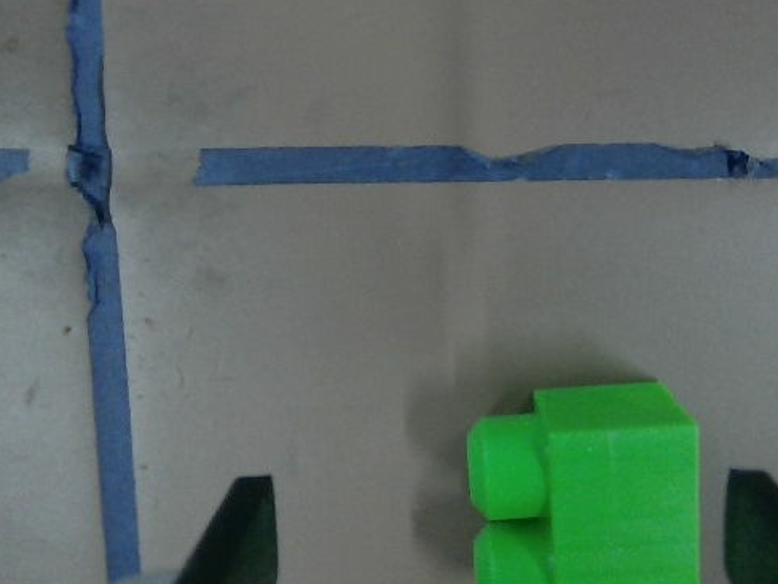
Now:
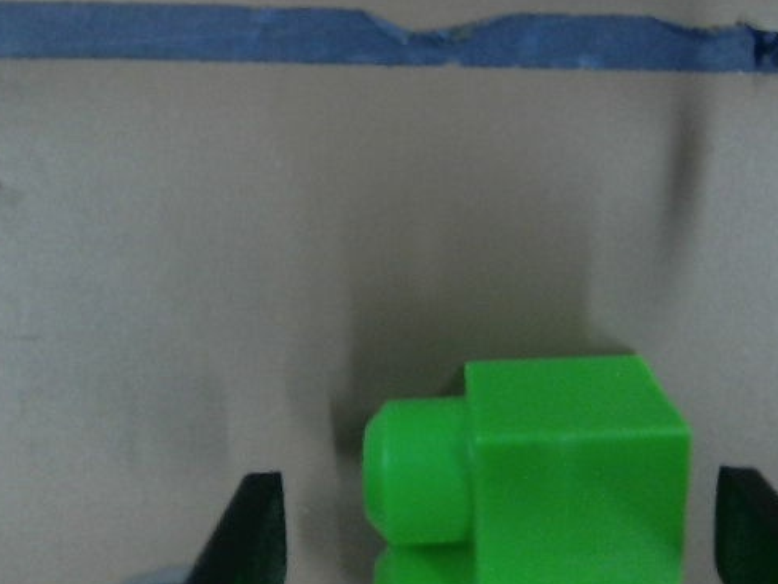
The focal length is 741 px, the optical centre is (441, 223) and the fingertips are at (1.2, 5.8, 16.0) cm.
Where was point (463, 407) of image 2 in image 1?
[536, 420]
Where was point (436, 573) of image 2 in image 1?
[519, 543]
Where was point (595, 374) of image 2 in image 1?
[629, 394]
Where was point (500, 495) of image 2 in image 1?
[567, 480]
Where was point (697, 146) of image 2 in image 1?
[692, 230]
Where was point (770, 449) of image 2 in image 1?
[763, 451]
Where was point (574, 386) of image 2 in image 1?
[615, 403]
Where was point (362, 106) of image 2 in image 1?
[460, 209]
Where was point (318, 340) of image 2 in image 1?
[427, 377]
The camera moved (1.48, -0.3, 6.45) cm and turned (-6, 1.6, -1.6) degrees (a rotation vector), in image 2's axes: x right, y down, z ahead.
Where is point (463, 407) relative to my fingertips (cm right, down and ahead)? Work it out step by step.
Same point in image 1: (536, 420)
Lens distortion: small
With the camera's turn undone = (536, 420) rotated by (6, -1.6, 1.6) degrees = (509, 341)
Shift in y = 341 - 407 = -66 px
Pixels from centre = 341 - 223 = 118 px
Depth = (focal length * move down - pixels from centre * move ahead) / shift = (741 * (-0.3) - 118 * 6.45) / (-66) = (-222.3 - 761.1) / (-66) = -983.4 / (-66) = 14.9 cm
Right of the camera = (x - centre x) * depth / focal length = (463 - 441) * 14.9 / 741 = 0.4 cm
Down from the camera = (y - centre y) * depth / focal length = (407 - 223) * 14.9 / 741 = 3.7 cm
Offset = (right, down, depth) - fingertips = (0.4, 3.7, 14.9) - (1.2, 5.8, 16.0) = (-0.8, -2.1, -1.1) cm
Is that point where the fingertips would close? no
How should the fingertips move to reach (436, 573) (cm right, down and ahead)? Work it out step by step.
Same point in image 1: (519, 543)
Lens distortion: small
With the camera's turn undone = (519, 543) rotated by (6, -1.6, 1.6) degrees = (488, 456)
Shift in y = 456 - 573 = -117 px
Pixels from centre = 456 - 223 = 233 px
Depth = (focal length * move down - pixels from centre * move ahead) / shift = (741 * (-0.3) - 233 * 6.45) / (-117) = (-222.3 - 1502.85) / (-117) = -1725.15 / (-117) = 14.7 cm
Right of the camera = (x - centre x) * depth / focal length = (436 - 441) * 14.7 / 741 = -0.1 cm
Down from the camera = (y - centre y) * depth / focal length = (573 - 223) * 14.7 / 741 = 6.9 cm
Offset = (right, down, depth) - fingertips = (-0.1, 6.9, 14.7) - (1.2, 5.8, 16.0) = (-1.3, 1.1, -1.3) cm
Is that point where the fingertips would close? yes
